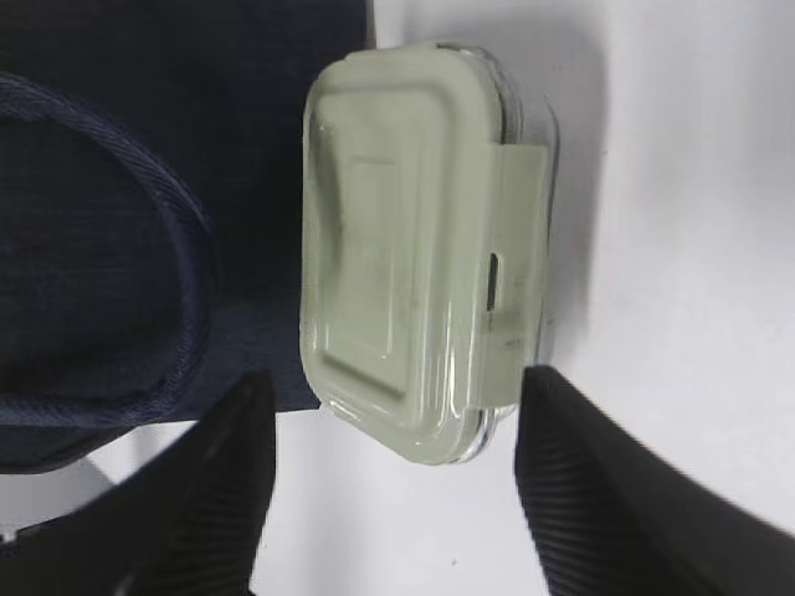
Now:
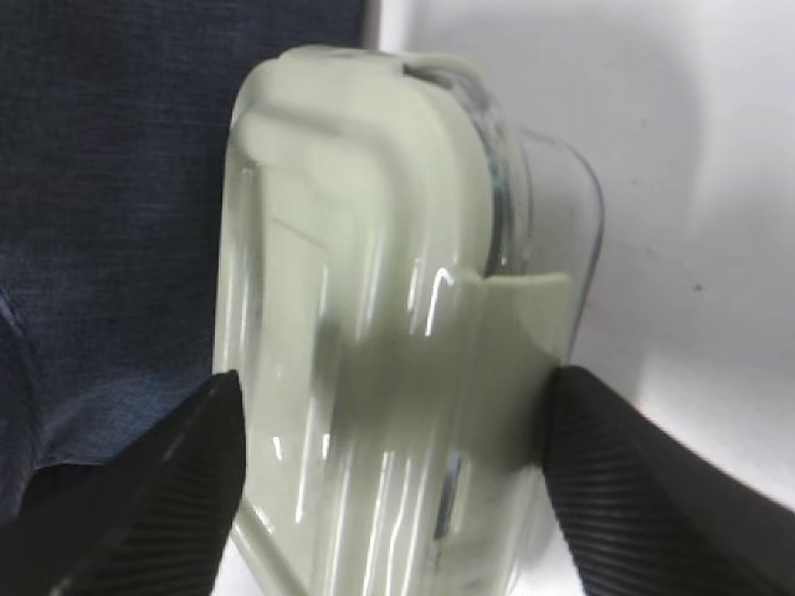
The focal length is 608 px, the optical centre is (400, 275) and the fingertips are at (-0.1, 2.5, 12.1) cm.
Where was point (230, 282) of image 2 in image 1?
[314, 214]
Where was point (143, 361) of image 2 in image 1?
[244, 293]
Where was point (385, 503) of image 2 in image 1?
[454, 290]
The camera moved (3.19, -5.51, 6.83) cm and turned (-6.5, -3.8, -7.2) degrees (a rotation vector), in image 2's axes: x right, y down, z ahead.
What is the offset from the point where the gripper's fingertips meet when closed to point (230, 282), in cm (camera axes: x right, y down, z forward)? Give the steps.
Match in image 1: (314, 214)
Lens distortion: small
With the camera's turn undone = (314, 214) rotated by (6.5, 3.8, 7.2) degrees = (366, 136)
Shift in y = 136 − 282 = -146 px
Pixels from centre = 136 − 275 = -139 px
Depth = (focal length × move down − pixels from centre × move ahead) / shift = (608 × (-5.51) − (-139) × 6.83) / (-146) = (-3350.08 − (-949.37)) / (-146) = -2400.71 / (-146) = 16.4 cm
Right of the camera = (x − centre x) × depth / focal length = (230 − 400) × 16.4 / 608 = -4.6 cm
Down from the camera = (y − centre y) × depth / focal length = (282 − 275) × 16.4 / 608 = 0.2 cm
From the fingertips = (right, down, depth) − fingertips = (-4.6, 0.2, 16.4) − (-0.1, 2.5, 12.1) = (-4.5, -2.3, 4.3) cm
Between the fingers? no
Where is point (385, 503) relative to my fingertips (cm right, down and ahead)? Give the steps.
Match in image 1: (454, 290)
Lens distortion: small
With the camera's turn undone = (454, 290) rotated by (6.5, 3.8, 7.2) degrees = (497, 230)
Shift in y = 230 − 503 = -273 px
Pixels from centre = 230 − 275 = -45 px
Depth = (focal length × move down − pixels from centre × move ahead) / shift = (608 × (-5.51) − (-45) × 6.83) / (-273) = (-3350.08 − (-307.35)) / (-273) = -3042.73 / (-273) = 11.1 cm
Right of the camera = (x − centre x) × depth / focal length = (385 − 400) × 11.1 / 608 = -0.3 cm
Down from the camera = (y − centre y) × depth / focal length = (503 − 275) × 11.1 / 608 = 4.2 cm
From the fingertips = (right, down, depth) − fingertips = (-0.3, 4.2, 11.1) − (-0.1, 2.5, 12.1) = (-0.2, 1.7, -1.0) cm
Between the fingers? maybe
